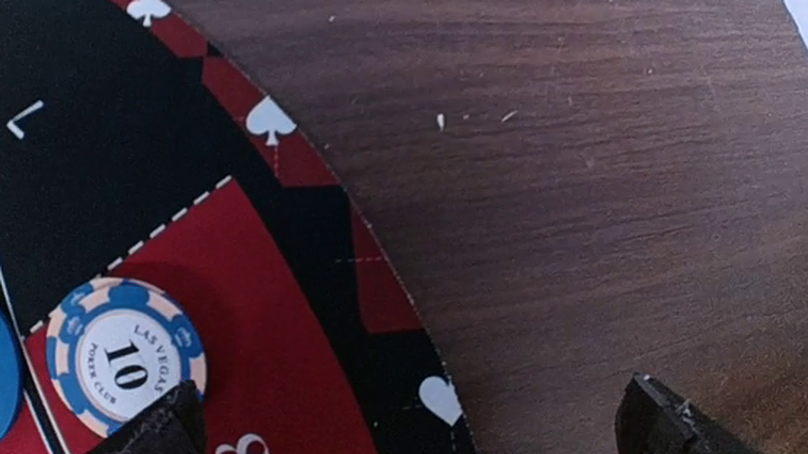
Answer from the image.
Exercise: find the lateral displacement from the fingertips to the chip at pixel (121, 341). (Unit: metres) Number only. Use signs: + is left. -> +0.07
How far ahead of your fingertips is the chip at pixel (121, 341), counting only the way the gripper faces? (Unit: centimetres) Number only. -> 1
